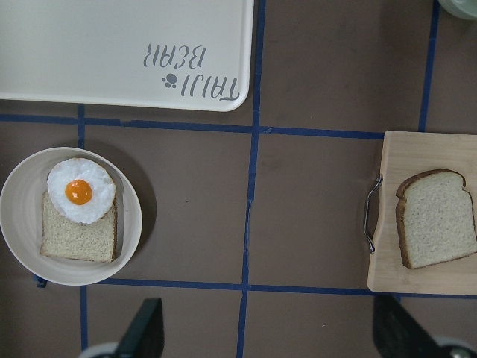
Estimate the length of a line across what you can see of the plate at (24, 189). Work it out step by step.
Actual size ≈ 19.8 cm
Opposite edges: (70, 148), (70, 285)
Apparent size = 285 - 148 = 137 px
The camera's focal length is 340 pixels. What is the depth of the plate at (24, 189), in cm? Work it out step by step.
Depth = focal length · actual size / apparent size = 340 · 19.8 / 137 = 49.1 cm
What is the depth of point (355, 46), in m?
0.474
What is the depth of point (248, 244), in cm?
51.7
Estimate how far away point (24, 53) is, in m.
0.469
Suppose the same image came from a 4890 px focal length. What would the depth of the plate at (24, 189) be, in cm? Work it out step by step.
Depth = focal length · actual size / apparent size = 4890 · 19.8 / 137 = 706.7 cm
